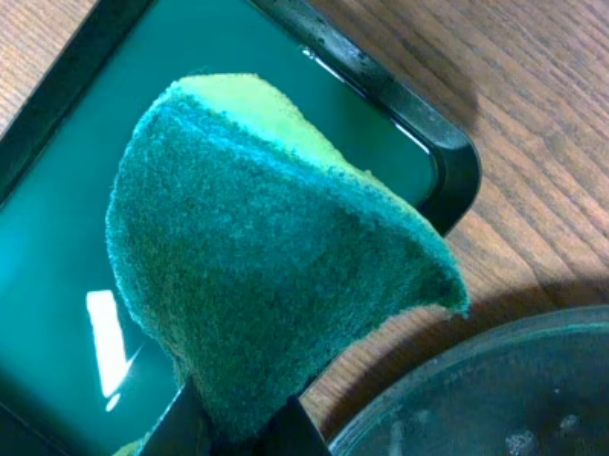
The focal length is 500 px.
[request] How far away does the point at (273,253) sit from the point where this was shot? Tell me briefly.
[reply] Estimated at 7.3 cm.
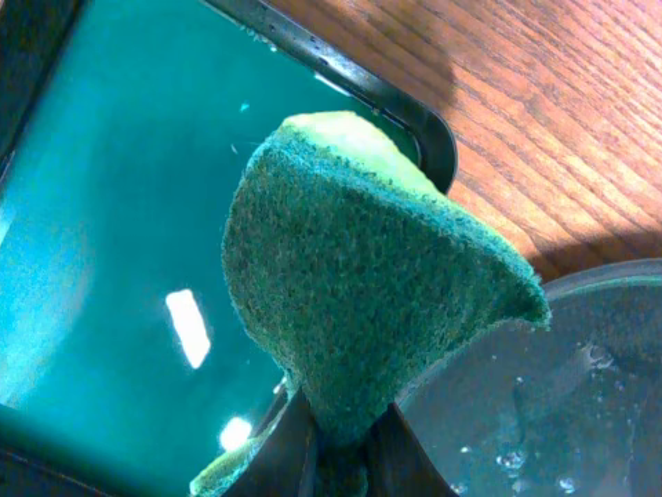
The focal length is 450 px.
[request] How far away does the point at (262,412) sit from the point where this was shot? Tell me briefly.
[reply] Estimated at 25.5 cm.
